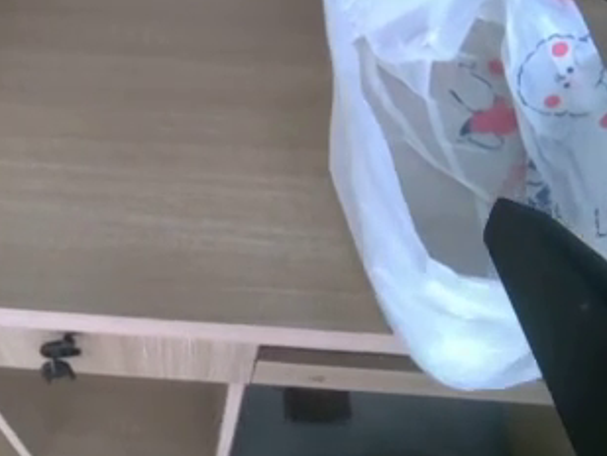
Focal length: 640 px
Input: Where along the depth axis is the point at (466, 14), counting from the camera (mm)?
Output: 585 millimetres
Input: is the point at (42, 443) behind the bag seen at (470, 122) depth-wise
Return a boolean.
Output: true
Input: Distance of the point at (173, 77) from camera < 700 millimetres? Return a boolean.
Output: true
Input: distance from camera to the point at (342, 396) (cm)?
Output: 118.0 centimetres
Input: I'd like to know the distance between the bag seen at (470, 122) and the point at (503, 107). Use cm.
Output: 3.2 centimetres
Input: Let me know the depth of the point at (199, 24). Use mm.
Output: 603 millimetres
